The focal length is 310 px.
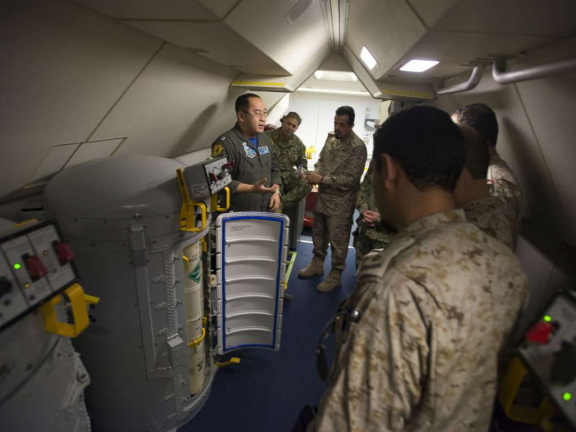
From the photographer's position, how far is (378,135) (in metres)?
1.02

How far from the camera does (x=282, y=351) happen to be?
2.77 m

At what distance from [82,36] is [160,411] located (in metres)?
2.10

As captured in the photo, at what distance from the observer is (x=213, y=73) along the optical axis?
9.54 ft

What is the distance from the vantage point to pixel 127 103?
7.08 ft

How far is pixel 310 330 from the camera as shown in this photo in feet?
10.1

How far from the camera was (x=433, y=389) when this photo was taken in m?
0.84

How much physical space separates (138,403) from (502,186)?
2.62 m

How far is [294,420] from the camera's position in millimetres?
2159

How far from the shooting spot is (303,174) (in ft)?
12.3

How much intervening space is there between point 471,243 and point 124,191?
1.47 meters

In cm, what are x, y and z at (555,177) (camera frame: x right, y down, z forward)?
(157, -23, 181)

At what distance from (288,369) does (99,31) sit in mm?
2603

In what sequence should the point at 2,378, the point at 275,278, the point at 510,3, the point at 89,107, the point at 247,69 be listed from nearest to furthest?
the point at 2,378 < the point at 510,3 < the point at 89,107 < the point at 275,278 < the point at 247,69

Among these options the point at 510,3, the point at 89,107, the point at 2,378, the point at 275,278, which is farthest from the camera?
the point at 275,278

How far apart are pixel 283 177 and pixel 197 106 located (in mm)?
1277

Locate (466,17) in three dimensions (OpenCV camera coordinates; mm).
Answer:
(679, -754, 1169)

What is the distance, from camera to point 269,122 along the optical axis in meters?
6.68

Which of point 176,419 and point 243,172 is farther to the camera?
point 243,172

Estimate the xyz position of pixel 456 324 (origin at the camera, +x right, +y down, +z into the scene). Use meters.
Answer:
(0.45, 0.29, 0.82)

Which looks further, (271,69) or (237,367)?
(271,69)

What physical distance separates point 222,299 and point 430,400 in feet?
5.80
